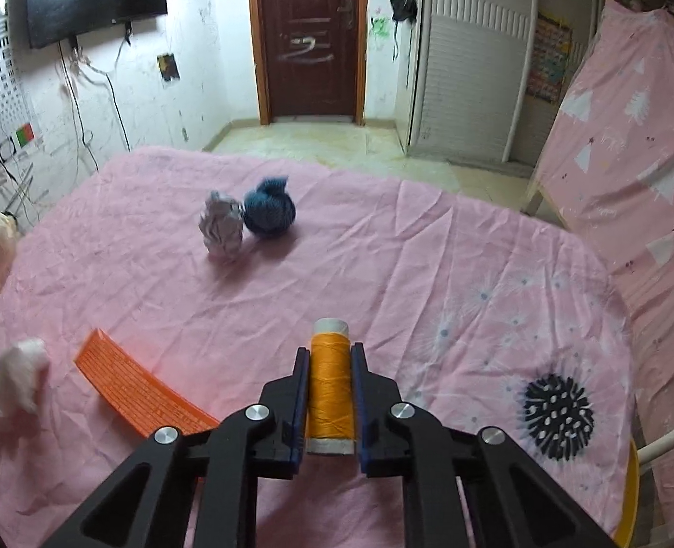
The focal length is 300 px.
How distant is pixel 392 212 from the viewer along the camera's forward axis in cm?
20.8

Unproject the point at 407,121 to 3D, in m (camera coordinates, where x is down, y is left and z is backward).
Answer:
(-1.049, -0.488, -1.806)

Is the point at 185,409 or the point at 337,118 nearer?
the point at 185,409

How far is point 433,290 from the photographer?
16.2 cm

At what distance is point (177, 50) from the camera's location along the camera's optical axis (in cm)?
126.2

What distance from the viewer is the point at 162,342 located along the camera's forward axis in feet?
0.441

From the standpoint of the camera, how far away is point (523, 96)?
4.702 ft

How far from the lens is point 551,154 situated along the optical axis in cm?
117.5

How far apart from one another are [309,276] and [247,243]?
51 millimetres

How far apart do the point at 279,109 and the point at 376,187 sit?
8.306 feet

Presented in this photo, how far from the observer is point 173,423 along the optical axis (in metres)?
0.086

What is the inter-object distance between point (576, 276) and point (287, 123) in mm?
2618

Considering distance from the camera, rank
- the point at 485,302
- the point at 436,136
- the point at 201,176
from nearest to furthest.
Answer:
the point at 485,302, the point at 201,176, the point at 436,136

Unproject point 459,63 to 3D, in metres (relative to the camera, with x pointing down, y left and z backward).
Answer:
(-1.301, -0.764, -1.375)

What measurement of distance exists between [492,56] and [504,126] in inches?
20.57

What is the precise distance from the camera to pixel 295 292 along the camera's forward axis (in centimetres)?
15.9

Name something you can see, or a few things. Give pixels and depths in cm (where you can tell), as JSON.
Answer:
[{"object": "pink tablecloth", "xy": [423, 268], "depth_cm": 17.3}, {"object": "yellow chair", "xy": [630, 494]}, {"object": "blue knitted ball", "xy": [271, 209], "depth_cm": 17.5}, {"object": "orange flat box", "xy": [133, 388], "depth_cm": 9.3}, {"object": "orange thread spool", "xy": [330, 388]}, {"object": "silver foil wad", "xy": [222, 231], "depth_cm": 15.9}]

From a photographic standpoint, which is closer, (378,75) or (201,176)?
(201,176)
